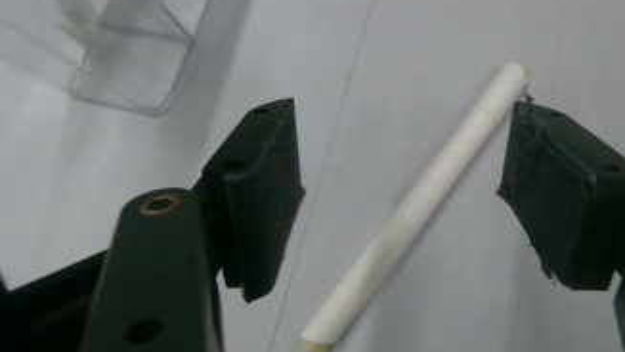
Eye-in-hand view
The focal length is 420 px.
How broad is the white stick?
1.3 cm
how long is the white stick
14.7 cm
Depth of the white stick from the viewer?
16.8 cm
